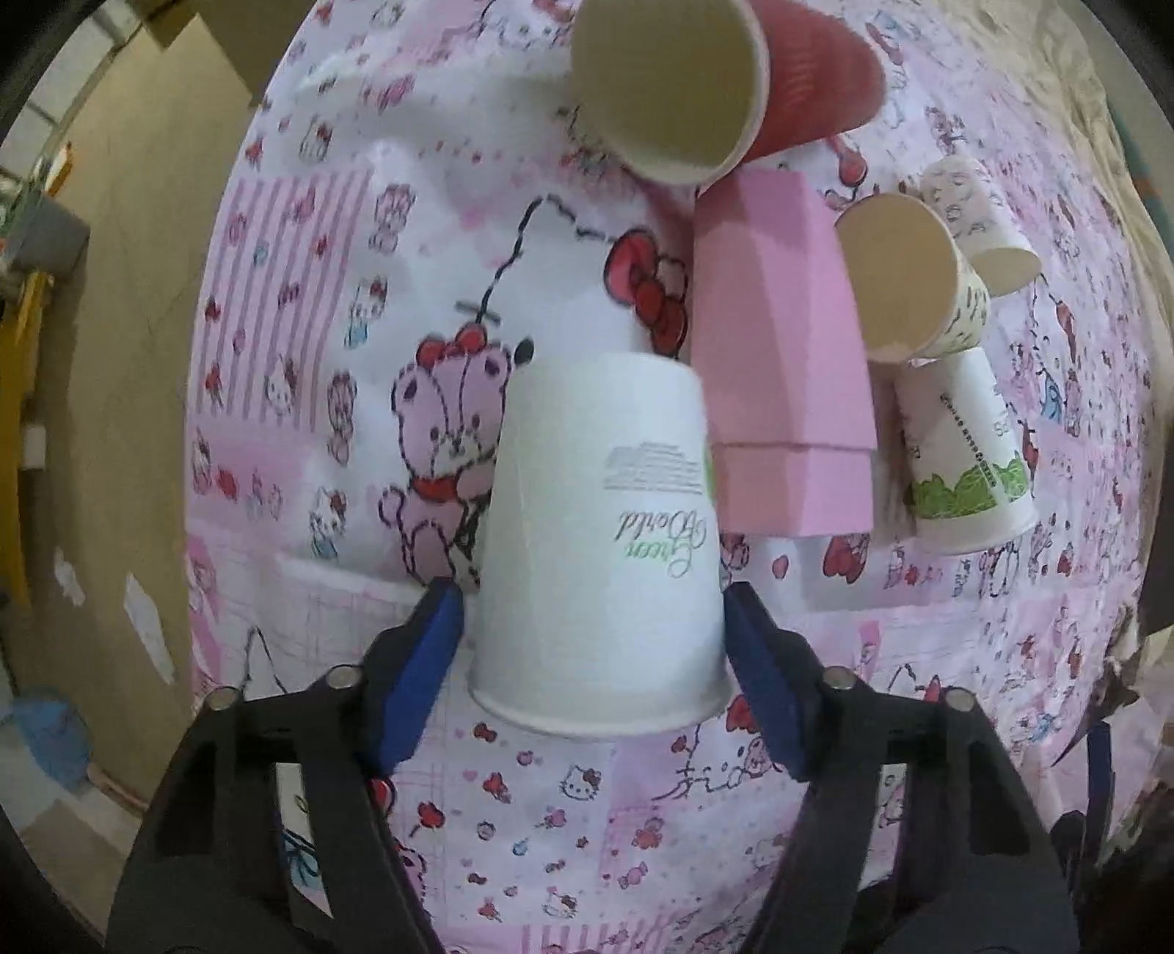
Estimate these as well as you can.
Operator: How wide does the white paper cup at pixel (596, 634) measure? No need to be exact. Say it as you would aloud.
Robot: fifty-three millimetres
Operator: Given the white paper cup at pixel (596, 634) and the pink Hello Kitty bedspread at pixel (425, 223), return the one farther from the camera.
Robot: the pink Hello Kitty bedspread
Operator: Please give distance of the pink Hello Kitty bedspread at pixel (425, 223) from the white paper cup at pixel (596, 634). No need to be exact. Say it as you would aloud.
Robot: one hundred thirty-nine millimetres
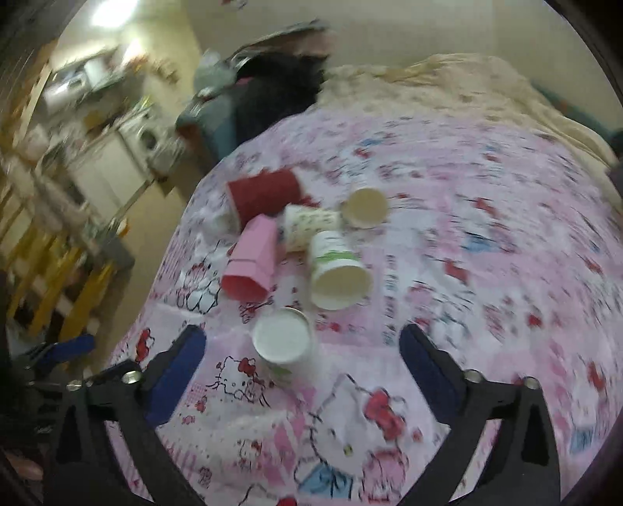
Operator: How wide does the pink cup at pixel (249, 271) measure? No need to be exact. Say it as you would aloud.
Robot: fifty-nine millimetres
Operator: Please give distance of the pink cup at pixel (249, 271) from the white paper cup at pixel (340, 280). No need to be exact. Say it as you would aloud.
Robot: one hundred nine millimetres
